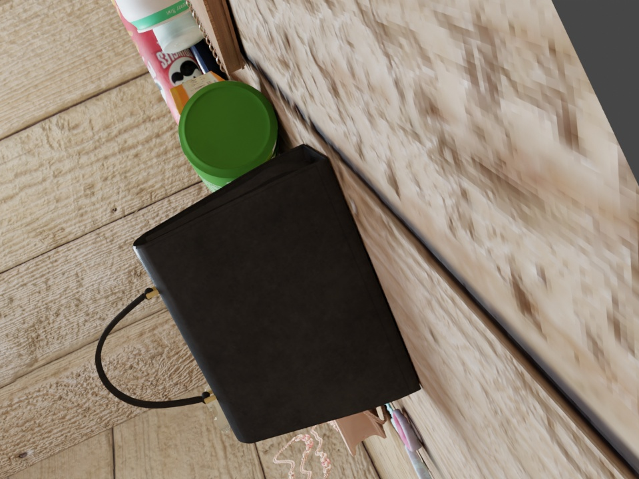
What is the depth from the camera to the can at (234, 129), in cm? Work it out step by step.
Opposite edges: (183, 153), (270, 102)
Actual size across the view ~ 9.3 cm
Size in the image = sqrt((270 - 183)**2 + (153 - 102)**2) = 101 px
Focal length ~ 610 px
Distance from the camera = focal length * actual size / size in the image = 610 * 9.3 / 101 = 56.2 cm
